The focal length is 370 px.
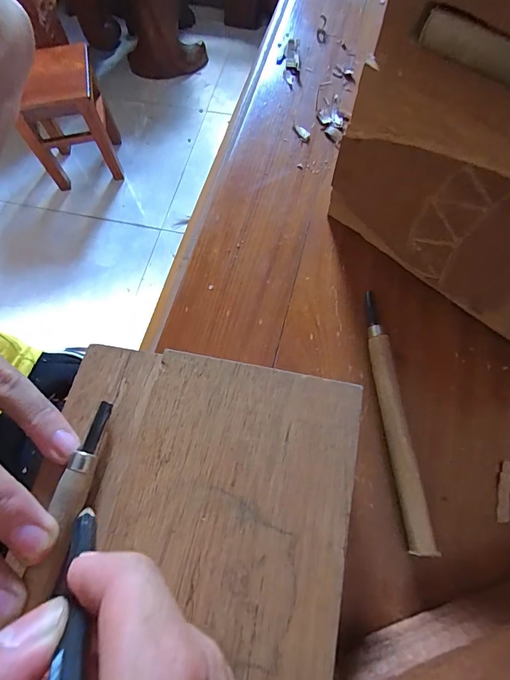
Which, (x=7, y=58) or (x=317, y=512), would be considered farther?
(x=7, y=58)

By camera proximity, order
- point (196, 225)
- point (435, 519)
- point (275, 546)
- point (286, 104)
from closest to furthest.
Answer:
point (275, 546)
point (435, 519)
point (196, 225)
point (286, 104)

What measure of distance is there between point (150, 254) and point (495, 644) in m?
1.07

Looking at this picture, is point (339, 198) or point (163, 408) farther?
point (339, 198)

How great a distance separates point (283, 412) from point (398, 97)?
0.445 ft

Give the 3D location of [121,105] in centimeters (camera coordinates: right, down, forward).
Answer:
(-48.0, -84.3, 128.0)

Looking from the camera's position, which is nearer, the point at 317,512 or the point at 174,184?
the point at 317,512

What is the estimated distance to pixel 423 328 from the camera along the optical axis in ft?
0.66

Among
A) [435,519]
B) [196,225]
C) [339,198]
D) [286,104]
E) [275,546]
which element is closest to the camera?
[275,546]

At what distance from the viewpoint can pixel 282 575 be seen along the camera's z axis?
0.427ft

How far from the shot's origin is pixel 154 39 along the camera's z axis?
1.21m

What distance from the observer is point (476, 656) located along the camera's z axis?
12.9 centimetres

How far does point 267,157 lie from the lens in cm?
24.9

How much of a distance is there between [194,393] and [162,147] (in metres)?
1.27

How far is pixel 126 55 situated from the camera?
1322mm

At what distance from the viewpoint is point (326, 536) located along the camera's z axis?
13.3 cm

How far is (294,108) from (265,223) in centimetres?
10.4

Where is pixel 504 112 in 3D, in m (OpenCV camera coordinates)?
(0.086, -0.079, 0.124)

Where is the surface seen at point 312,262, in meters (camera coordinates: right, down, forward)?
(0.035, -0.047, 0.221)

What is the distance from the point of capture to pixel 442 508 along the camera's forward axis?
0.575ft

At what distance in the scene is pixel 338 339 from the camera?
0.672 feet

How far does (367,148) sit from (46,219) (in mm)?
1188
